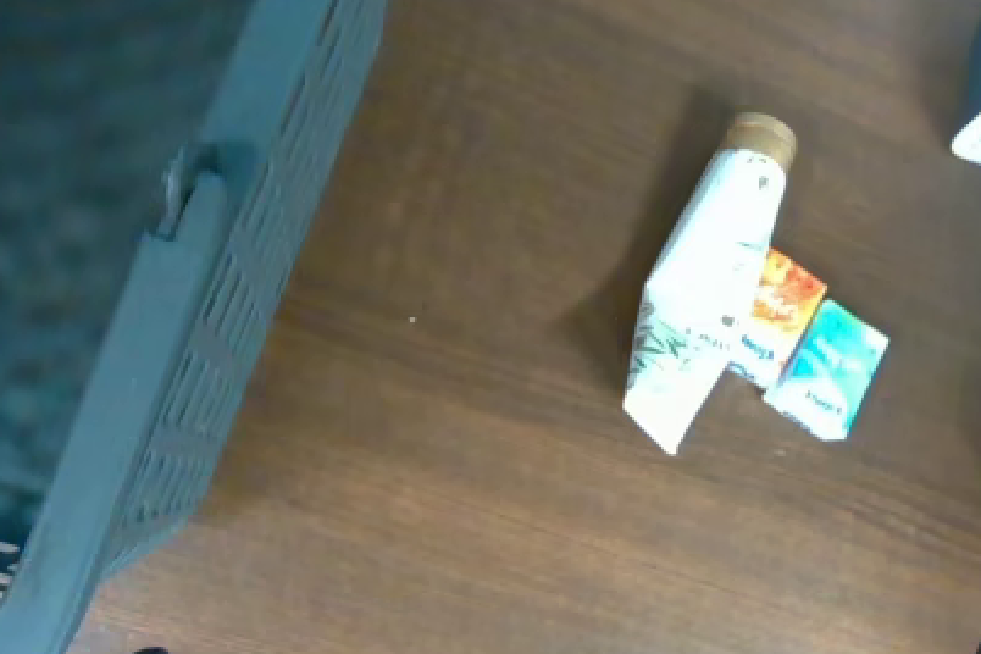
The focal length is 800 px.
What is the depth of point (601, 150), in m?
0.511
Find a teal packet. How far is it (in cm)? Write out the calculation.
Position in the image: (818, 391)
Edge pixels: (801, 424), (864, 322)
Span in the image = sqrt((864 - 801)^2 + (424 - 322)^2) = 120 px
Physical span: about 7.7 cm
Distance = focal length * physical span / span in the image = 800 * 7.7 / 120 = 51.3 cm
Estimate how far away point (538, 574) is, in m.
0.466
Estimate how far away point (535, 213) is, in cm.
49.6
